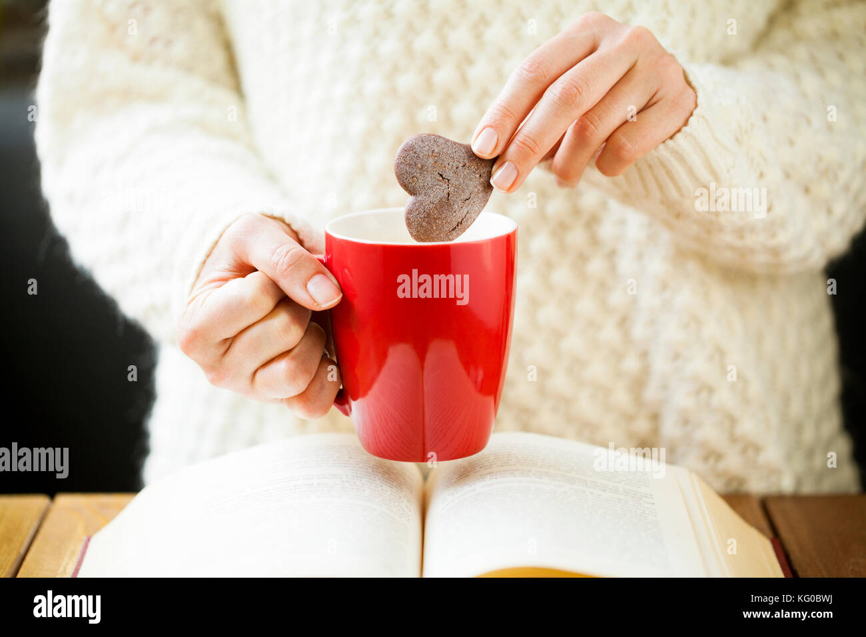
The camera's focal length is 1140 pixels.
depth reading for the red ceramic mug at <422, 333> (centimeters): 49.2
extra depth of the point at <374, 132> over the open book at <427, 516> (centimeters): 13.3
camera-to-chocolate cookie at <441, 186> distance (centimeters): 48.5
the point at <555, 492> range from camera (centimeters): 51.7
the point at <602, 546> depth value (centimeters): 48.0
